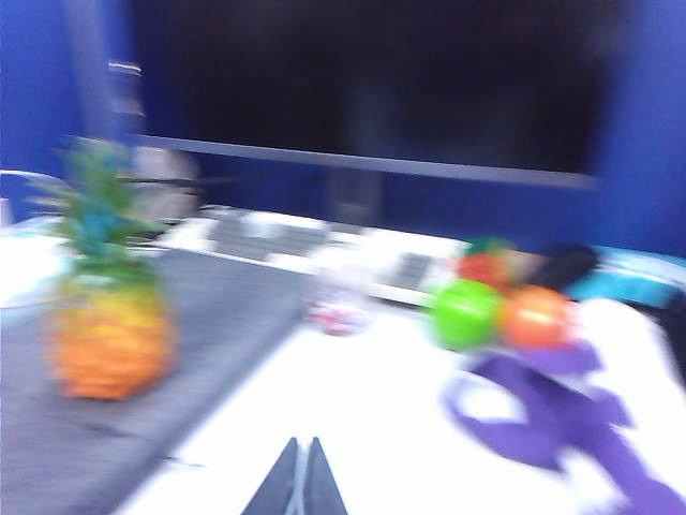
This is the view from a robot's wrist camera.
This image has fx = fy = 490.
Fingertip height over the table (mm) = 244
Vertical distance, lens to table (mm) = 317
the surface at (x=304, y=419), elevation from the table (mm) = 0
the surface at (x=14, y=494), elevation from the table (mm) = 27
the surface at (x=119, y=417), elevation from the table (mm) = 24
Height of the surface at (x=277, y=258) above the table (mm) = 36
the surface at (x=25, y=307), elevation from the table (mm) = 16
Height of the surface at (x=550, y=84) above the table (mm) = 275
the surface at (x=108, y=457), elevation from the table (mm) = 25
